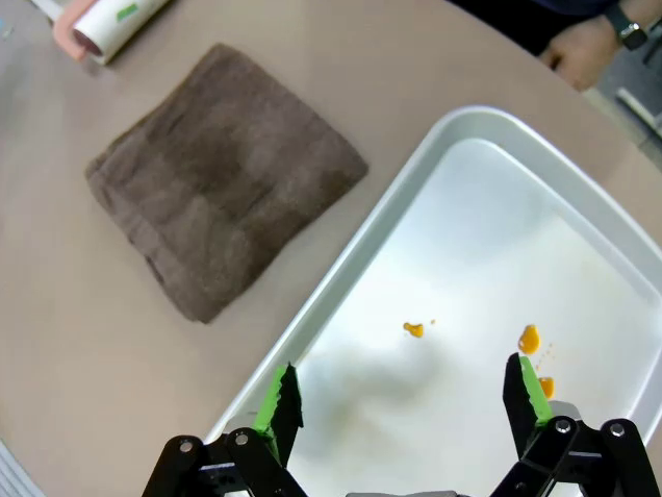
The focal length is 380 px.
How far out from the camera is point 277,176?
25.4cm

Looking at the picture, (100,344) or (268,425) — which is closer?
(268,425)

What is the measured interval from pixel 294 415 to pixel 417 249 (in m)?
0.161

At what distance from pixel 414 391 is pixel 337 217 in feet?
0.418

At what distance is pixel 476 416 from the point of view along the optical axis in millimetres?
230

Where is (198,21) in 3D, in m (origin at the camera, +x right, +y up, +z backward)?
(-0.121, 0.211, -0.293)

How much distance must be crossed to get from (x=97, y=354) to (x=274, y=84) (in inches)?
9.48

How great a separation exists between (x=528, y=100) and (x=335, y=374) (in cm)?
26.7

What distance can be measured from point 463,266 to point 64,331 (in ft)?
1.000

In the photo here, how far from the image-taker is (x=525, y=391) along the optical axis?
0.331 feet

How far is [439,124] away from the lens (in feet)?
0.799

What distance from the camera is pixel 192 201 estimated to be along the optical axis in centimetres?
24.9

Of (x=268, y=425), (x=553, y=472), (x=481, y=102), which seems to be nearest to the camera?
(x=553, y=472)

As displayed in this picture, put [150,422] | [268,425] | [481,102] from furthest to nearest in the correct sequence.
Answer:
[481,102], [150,422], [268,425]

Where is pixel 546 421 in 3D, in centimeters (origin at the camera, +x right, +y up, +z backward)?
(5.9, -4.6, -8.4)

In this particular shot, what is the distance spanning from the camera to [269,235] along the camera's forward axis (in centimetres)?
24.4

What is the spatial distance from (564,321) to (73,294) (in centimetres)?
37.4

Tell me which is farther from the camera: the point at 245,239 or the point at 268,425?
the point at 245,239

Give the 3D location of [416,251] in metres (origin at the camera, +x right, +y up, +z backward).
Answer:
(0.058, -0.002, -0.251)

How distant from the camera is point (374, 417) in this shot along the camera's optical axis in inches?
9.10

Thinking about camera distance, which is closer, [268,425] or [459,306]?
[268,425]

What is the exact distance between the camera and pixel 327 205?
254mm

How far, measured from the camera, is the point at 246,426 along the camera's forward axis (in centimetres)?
9.5
